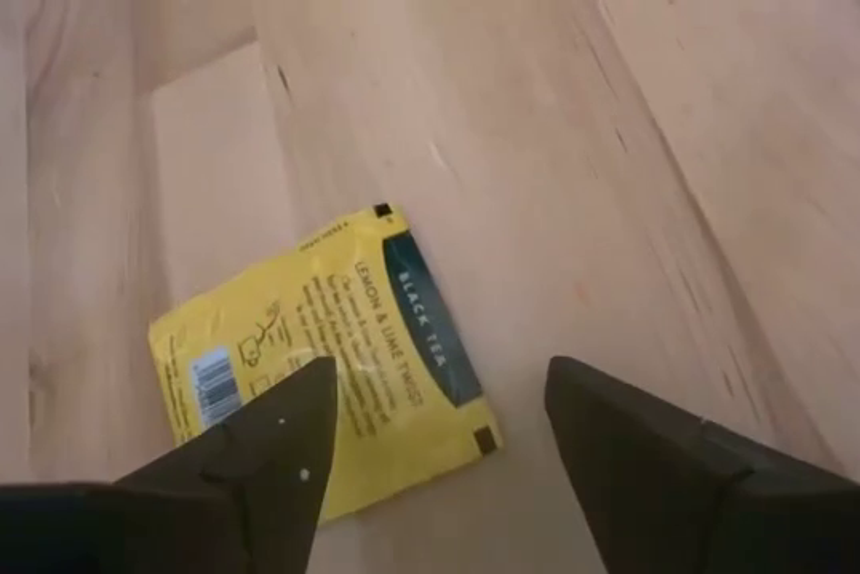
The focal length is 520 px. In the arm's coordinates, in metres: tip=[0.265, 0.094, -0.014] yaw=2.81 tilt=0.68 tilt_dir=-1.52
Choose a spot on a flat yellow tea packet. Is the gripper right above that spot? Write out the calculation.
Flat yellow tea packet: at (387, 419)
Spot straight below the gripper: (453, 380)
Gap right in the picture ≈ -0.014 m
Gap up in the picture ≈ -0.008 m
Picture right, in the arm's axes = (cos(yaw), sin(yaw)) = (cos(2.81), sin(2.81)) = (-0.946, 0.326)
Picture up, in the arm's axes = (-sin(yaw), cos(yaw)) = (-0.326, -0.946)
Move = gap right * picture right + gap up * picture up = -0.014 * (-0.946, 0.326) + (-0.008) * (-0.326, -0.946) = (0.016, 0.003) m
Target = tip + move = (0.265, 0.094) + (0.016, 0.003) = (0.281, 0.097) m
Length of the move = sqrt(0.016^2 + 0.003^2) = 0.016 m
Lined up (within 0.02 m)? 0.016 < 0.02, so yes
